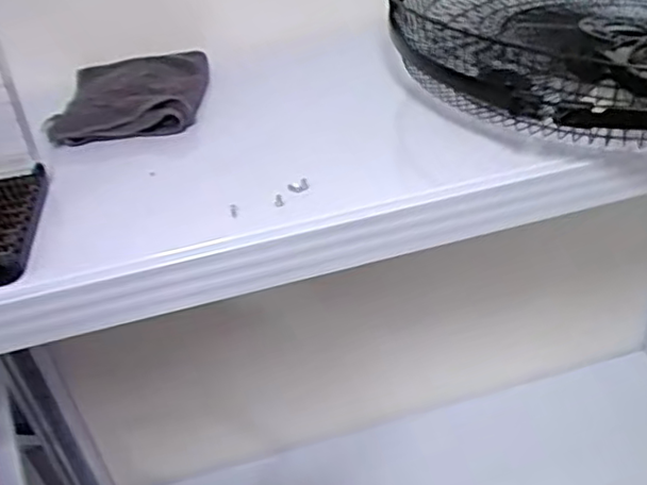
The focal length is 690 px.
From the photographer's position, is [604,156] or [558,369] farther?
[558,369]

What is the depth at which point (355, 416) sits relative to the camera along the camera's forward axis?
1.315m

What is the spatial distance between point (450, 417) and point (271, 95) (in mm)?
760

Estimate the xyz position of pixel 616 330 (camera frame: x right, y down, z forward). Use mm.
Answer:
(565, 169, 1320)

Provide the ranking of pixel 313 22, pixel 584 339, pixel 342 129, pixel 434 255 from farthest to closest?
pixel 584 339 → pixel 434 255 → pixel 313 22 → pixel 342 129

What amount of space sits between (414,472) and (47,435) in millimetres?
652

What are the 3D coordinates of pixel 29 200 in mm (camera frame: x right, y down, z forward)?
(-261, -37, 608)

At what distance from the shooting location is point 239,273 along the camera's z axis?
0.562m

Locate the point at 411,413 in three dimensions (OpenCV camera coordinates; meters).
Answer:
(0.169, 0.329, 1.318)

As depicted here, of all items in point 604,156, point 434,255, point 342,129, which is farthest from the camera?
point 434,255

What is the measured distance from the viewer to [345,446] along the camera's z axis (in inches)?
51.81

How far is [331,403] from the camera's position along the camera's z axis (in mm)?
1304

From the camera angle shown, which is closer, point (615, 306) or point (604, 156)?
point (604, 156)

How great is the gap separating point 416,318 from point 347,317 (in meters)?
0.132

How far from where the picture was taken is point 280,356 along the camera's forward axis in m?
1.255

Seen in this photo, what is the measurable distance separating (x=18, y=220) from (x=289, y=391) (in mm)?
788

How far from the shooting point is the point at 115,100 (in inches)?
29.19

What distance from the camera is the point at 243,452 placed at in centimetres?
130.0

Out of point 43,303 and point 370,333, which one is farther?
point 370,333

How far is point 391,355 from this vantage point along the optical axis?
128.5cm

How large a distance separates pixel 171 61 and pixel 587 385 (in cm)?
97.9

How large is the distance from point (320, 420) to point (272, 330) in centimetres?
21.9

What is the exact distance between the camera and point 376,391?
1306 mm
